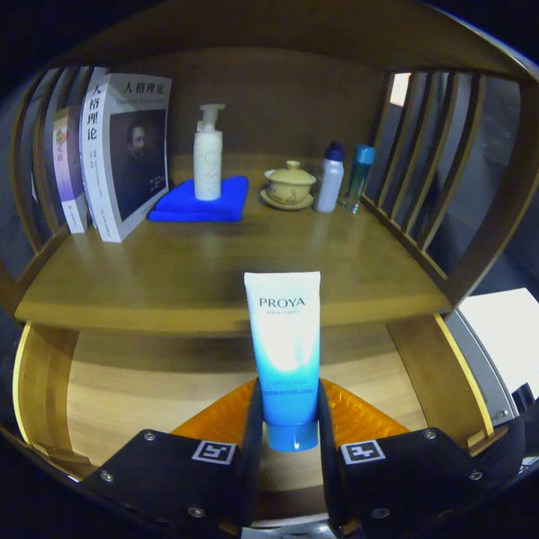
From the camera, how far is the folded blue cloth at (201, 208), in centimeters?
31.2 centimeters
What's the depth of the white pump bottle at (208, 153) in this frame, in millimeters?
289 millimeters
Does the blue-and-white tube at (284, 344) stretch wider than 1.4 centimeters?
Yes
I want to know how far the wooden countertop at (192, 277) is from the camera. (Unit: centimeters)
23.5 centimeters
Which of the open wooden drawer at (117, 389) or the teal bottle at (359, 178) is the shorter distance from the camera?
The open wooden drawer
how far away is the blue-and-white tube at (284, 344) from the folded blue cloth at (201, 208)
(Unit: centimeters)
27.1 centimeters
